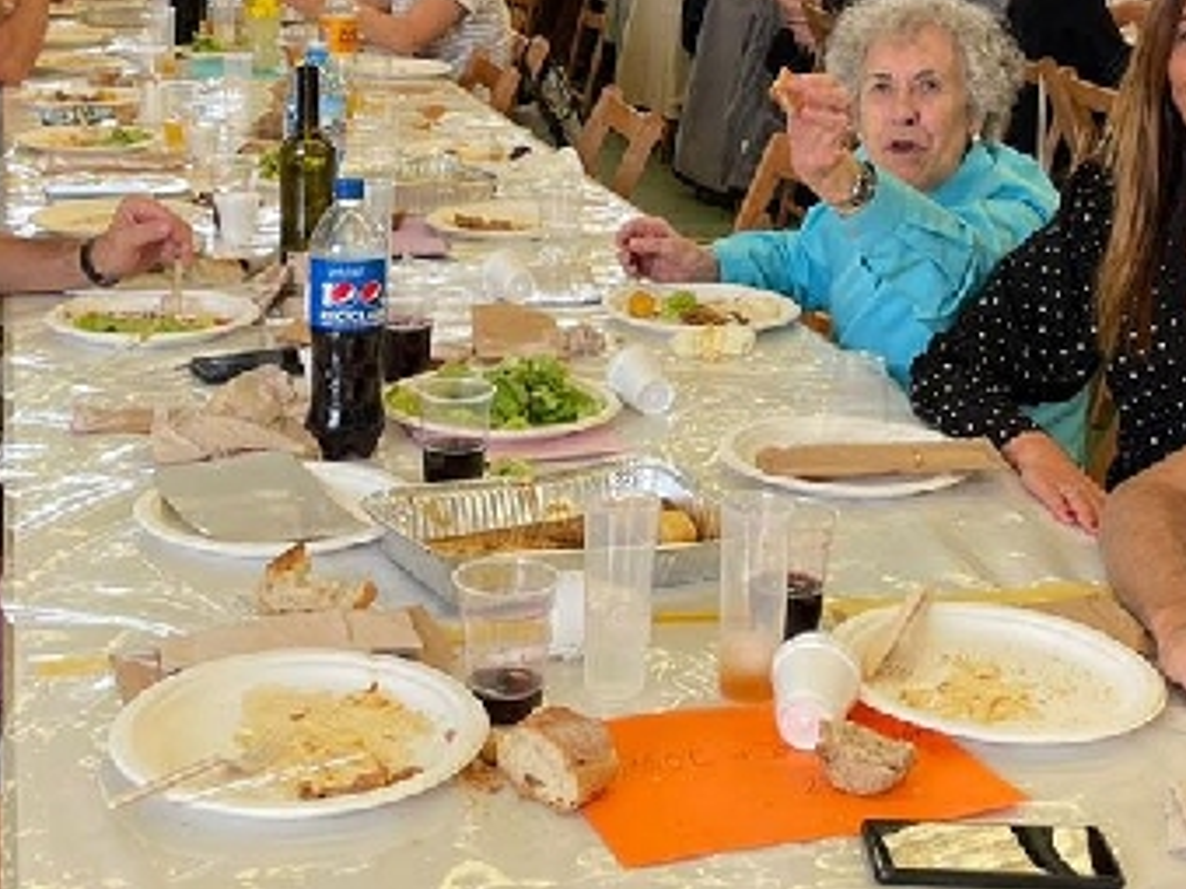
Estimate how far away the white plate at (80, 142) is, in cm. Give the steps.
Edge pixels: (16, 144), (163, 142)
Real size ≈ 29.8 cm
Apparent size = √((163 - 16)² + (144 - 142)²) = 147 px
Focal length ≈ 2020 px
Depth = focal length × real size / apparent size = 2020 × 29.8 / 147 = 409.5 cm
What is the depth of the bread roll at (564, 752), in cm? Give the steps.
Edge pixels: (494, 760), (619, 761)
Real size ≈ 8.8 cm
Apparent size = √((619 - 494)² + (761 - 760)²) = 125 px
Depth = focal length × real size / apparent size = 2020 × 8.8 / 125 = 142.2 cm
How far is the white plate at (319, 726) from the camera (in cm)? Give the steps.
Edge pixels: (108, 733), (488, 733)
Real size ≈ 28.5 cm
Apparent size = 488 - 108 = 380 px
Depth = focal length × real size / apparent size = 2020 × 28.5 / 380 = 151.5 cm
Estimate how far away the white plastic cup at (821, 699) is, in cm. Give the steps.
Edge pixels: (814, 632), (814, 752)
Real size ≈ 9.0 cm
Apparent size = 752 - 632 = 120 px
Depth = focal length × real size / apparent size = 2020 × 9.0 / 120 = 151.5 cm
